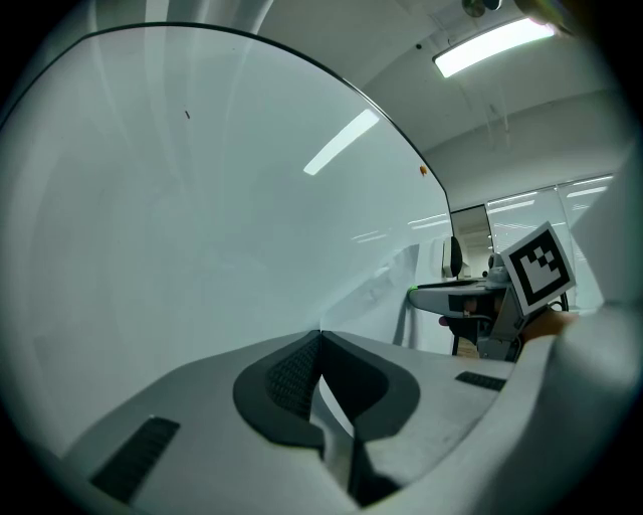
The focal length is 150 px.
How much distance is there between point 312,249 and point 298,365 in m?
0.08

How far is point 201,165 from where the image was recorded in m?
0.08

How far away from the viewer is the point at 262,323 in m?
0.09

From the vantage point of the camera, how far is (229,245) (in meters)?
0.09

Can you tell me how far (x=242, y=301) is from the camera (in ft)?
0.29

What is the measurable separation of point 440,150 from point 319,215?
126.75 inches

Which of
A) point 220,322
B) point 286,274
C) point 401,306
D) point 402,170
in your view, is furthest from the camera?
point 402,170

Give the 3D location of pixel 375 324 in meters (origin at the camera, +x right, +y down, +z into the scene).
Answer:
(0.060, 0.075, 0.156)

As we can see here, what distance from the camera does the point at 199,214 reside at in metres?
0.08

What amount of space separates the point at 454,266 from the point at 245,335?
1.515 ft

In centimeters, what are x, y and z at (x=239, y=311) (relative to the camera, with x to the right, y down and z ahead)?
(-5.1, 3.4, 8.6)

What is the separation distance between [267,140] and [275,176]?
0.121ft

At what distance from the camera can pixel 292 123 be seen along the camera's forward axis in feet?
0.40

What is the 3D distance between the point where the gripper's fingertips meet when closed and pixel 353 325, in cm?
3.8

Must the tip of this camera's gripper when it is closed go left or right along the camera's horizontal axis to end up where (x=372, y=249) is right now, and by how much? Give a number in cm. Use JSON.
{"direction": "right", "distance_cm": 4.9}

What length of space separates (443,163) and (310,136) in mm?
3051

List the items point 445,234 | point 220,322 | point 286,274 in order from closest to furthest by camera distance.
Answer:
point 220,322
point 286,274
point 445,234

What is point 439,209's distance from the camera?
1.291 feet

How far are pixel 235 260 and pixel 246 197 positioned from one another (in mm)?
43

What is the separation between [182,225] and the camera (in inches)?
2.78

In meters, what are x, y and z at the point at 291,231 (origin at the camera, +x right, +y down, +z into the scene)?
(-0.022, -0.019, 0.112)

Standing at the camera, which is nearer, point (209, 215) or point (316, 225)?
point (209, 215)

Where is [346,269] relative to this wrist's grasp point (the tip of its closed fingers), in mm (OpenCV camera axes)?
(15, -43, 29)

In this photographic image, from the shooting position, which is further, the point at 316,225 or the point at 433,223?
the point at 433,223

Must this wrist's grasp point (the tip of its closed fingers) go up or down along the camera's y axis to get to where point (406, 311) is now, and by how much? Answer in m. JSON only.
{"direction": "down", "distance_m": 0.026}

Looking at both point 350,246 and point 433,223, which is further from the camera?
point 433,223

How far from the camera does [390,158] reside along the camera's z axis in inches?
9.02
